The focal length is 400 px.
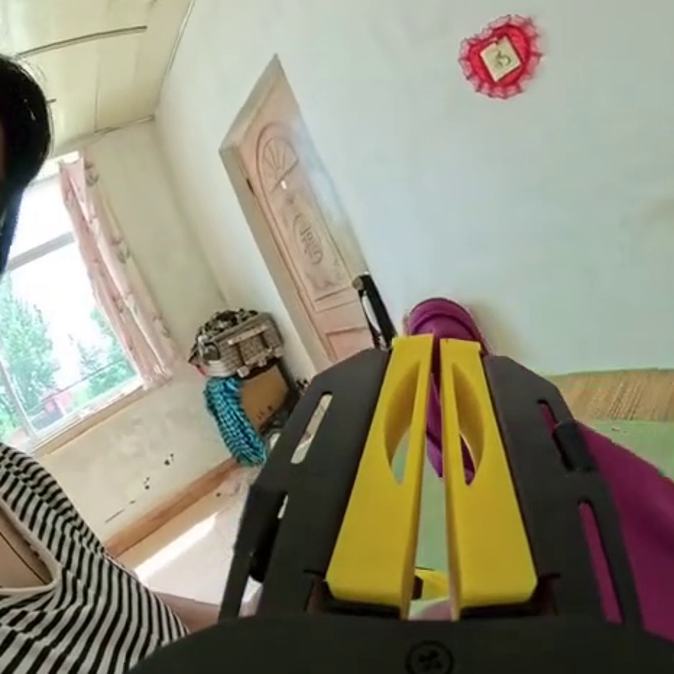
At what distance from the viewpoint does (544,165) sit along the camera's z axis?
3.194 feet

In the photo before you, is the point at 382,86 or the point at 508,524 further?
the point at 382,86

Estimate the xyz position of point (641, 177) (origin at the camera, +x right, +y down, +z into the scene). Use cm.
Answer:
(73.5, -41.6, 76.8)

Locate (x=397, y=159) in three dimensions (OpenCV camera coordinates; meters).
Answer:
(0.200, -0.655, 1.407)

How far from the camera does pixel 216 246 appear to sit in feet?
10.635

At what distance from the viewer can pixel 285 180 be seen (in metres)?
2.192

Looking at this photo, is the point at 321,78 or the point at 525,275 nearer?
the point at 525,275

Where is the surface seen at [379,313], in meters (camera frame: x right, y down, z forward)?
(0.193, -0.111, 1.857)

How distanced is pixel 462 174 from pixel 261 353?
1.931 m

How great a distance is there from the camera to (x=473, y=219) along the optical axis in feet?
4.109

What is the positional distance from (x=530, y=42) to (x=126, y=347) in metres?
3.163

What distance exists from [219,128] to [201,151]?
40.3 cm

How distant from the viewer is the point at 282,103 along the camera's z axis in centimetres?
191.6

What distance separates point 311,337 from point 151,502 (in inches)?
77.05

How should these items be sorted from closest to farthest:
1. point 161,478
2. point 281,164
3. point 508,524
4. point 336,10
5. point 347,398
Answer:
point 508,524, point 347,398, point 336,10, point 281,164, point 161,478

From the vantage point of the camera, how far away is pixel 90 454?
2.871m

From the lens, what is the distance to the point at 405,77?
1212 mm

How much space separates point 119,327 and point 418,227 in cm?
254.8

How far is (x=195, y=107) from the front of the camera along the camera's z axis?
8.580 feet

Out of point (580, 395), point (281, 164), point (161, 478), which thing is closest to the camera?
point (580, 395)

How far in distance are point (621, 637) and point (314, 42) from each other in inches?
76.05

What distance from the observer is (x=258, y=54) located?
5.933 feet

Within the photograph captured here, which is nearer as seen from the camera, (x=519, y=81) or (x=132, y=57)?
(x=519, y=81)
